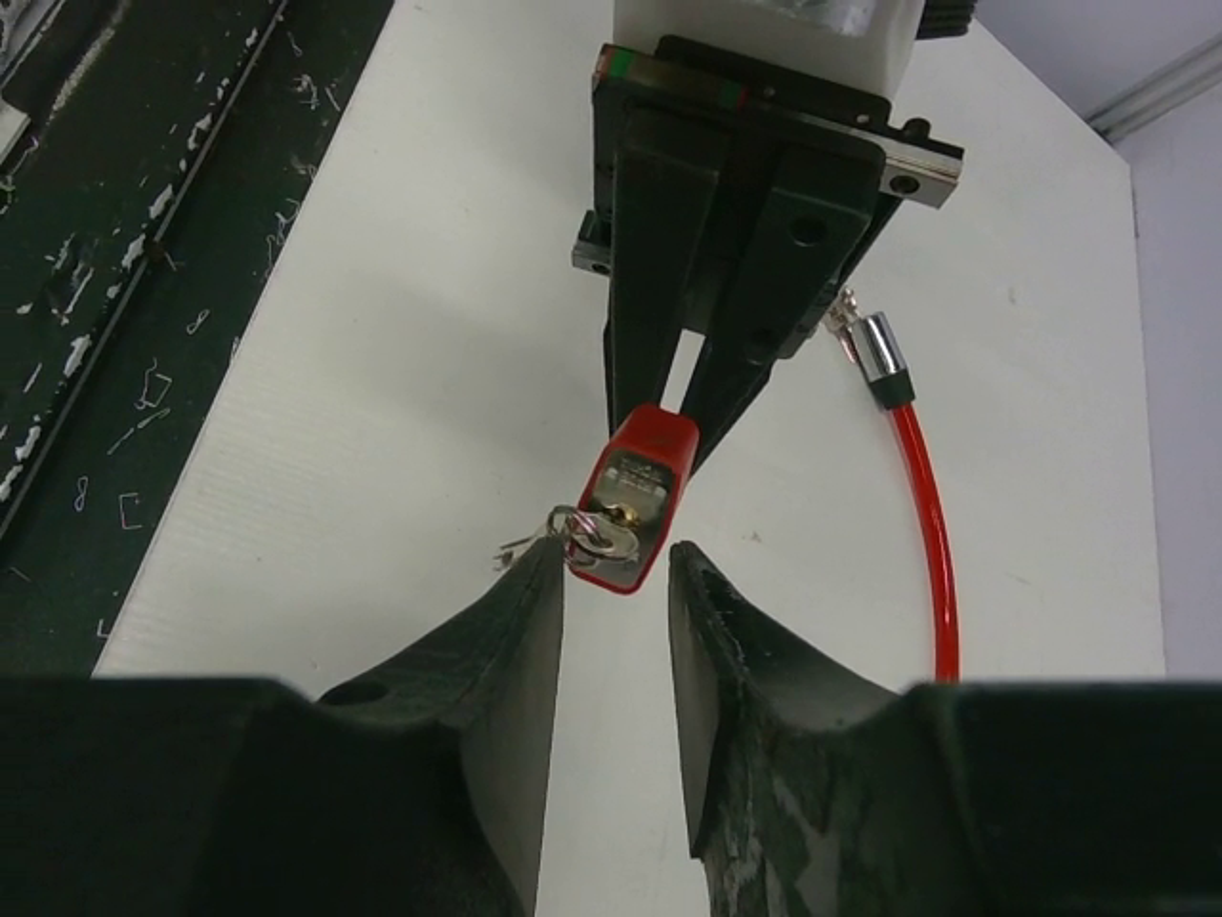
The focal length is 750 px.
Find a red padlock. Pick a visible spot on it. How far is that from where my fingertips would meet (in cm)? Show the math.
Where the fingertips would meet: pixel (614, 560), depth ~ 14.9 cm
Red padlock: pixel (642, 469), depth ~ 15.2 cm
Forward = object depth - fingertip depth = 15.2 - 14.9 = 0.3 cm
Right of the fingertips ~ 0.6 cm
Down from the fingertips ~ -1.8 cm
Straight-line distance = sqrt(forward**2 + right**2 + down**2) = sqrt(0.3**2 + 0.6**2 + (-1.8)**2) = 1.9 cm
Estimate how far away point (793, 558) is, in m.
0.415
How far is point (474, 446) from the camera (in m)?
0.334
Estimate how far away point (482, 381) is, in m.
0.343
